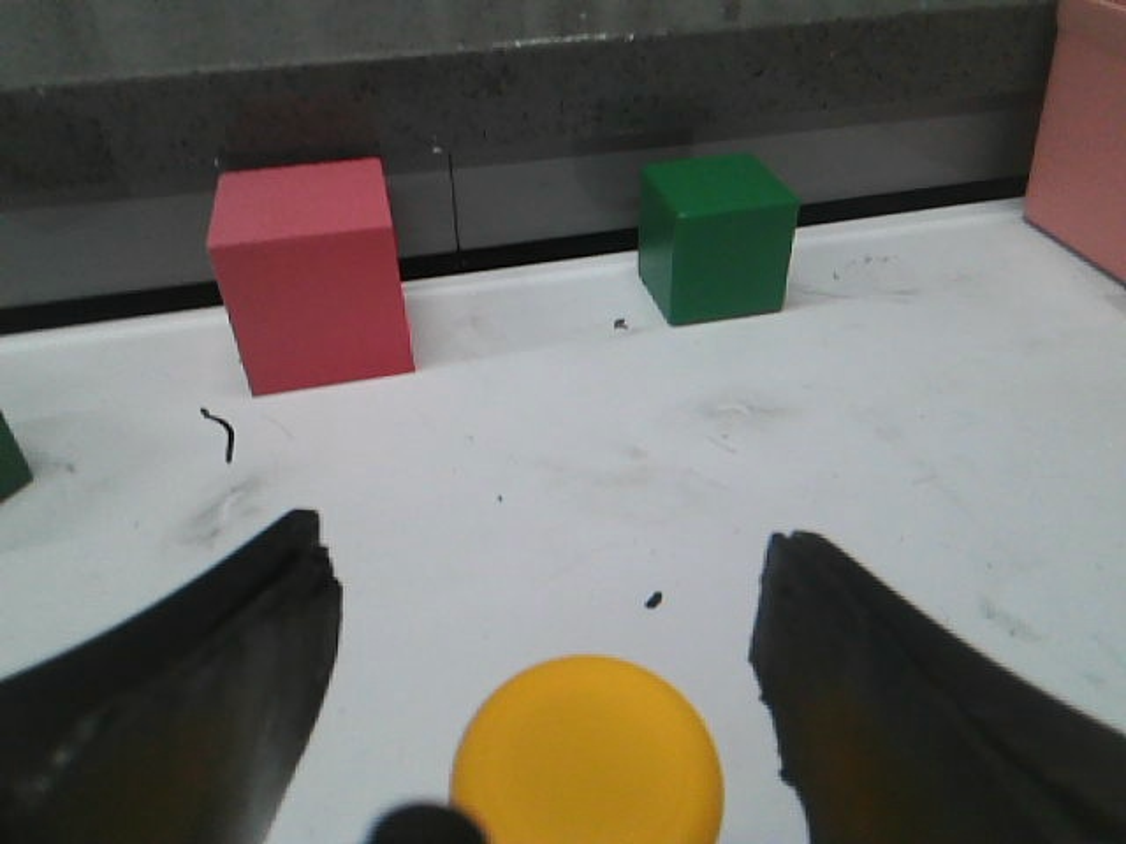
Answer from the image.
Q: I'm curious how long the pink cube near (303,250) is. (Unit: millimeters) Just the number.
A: 81
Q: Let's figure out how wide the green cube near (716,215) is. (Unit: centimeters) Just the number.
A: 6.2
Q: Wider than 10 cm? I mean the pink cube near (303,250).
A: No.
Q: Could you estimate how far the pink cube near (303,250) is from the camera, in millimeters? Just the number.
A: 285
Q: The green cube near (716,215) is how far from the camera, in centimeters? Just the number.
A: 32.0
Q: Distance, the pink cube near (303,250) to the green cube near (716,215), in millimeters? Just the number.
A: 148
